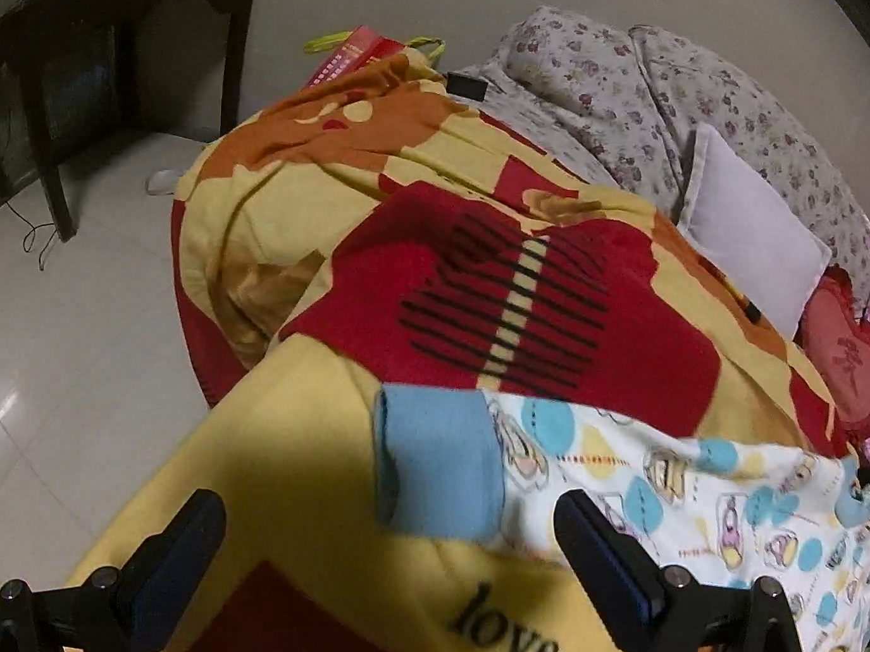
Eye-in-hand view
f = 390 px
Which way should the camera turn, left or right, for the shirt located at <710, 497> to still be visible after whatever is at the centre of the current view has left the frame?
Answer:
right
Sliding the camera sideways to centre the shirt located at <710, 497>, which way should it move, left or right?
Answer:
right
